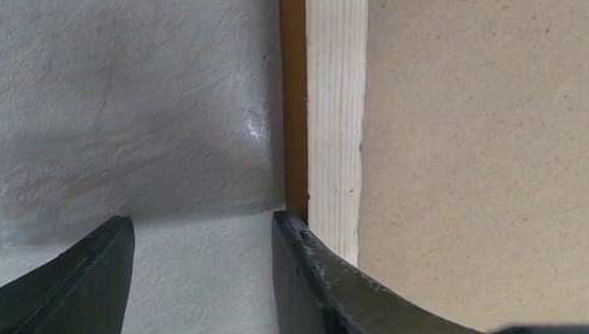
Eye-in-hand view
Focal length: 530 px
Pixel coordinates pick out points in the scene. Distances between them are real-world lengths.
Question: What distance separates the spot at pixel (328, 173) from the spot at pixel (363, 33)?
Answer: 4.0 cm

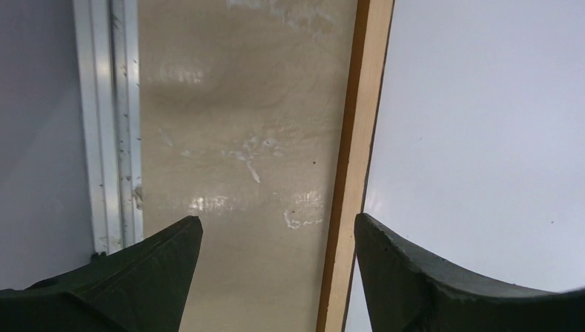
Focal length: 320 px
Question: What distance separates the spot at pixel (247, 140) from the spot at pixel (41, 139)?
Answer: 12.1 cm

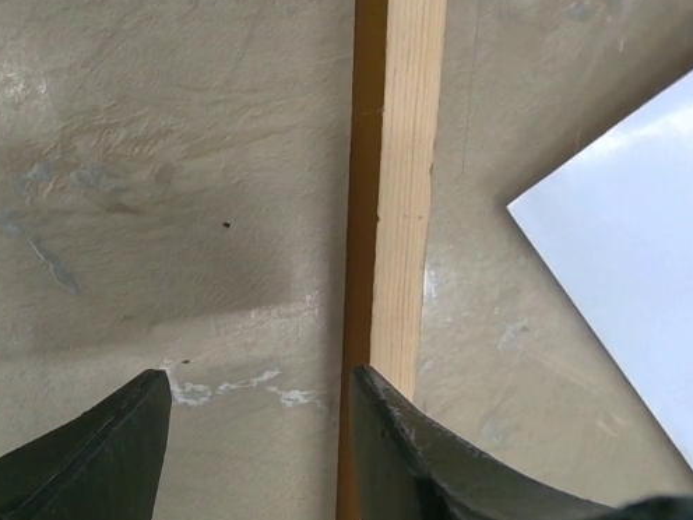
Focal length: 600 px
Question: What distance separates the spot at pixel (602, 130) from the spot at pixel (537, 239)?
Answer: 3.8 cm

